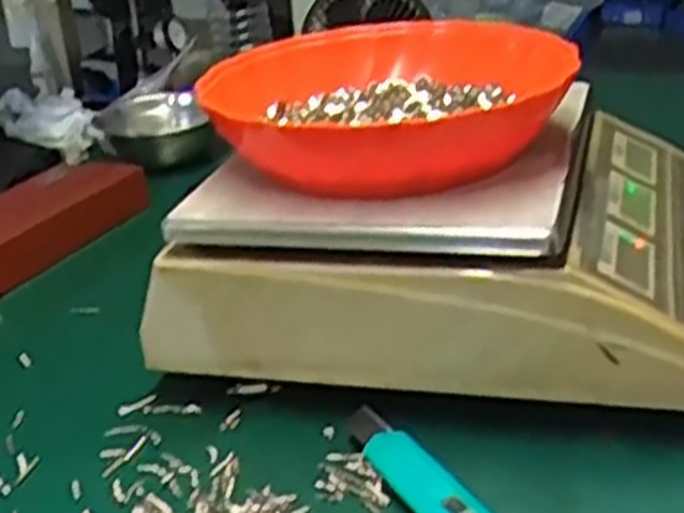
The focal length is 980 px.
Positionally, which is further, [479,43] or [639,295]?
[479,43]

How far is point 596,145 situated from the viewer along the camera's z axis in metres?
0.61

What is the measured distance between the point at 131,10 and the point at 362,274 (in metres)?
0.76

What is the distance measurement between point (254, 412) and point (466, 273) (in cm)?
15.0

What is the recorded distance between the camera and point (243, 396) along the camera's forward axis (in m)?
0.56

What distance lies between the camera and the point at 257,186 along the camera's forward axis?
1.828 ft

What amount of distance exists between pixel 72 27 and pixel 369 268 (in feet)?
2.67

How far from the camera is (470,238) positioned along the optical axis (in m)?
0.47

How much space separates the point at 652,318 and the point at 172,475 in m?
0.25

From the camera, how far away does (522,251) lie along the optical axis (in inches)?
18.25

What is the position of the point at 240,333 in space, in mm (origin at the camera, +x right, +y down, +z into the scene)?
(-54, 41, 523)

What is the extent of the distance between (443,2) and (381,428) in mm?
1726

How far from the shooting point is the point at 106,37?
1164mm

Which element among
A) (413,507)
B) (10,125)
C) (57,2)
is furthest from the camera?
(57,2)

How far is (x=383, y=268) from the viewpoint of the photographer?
0.49 meters

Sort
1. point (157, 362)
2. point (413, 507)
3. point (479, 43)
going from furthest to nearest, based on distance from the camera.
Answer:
point (479, 43) → point (157, 362) → point (413, 507)

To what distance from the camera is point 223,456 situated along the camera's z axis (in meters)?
0.51

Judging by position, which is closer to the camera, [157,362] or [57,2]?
[157,362]

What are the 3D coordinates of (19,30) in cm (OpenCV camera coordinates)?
(-39.1, -27.5, 119.2)

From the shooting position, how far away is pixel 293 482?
18.94 inches

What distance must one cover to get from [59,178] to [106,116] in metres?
0.15

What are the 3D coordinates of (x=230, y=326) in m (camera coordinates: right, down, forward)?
(-0.059, 0.037, 0.523)

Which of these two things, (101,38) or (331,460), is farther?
(101,38)
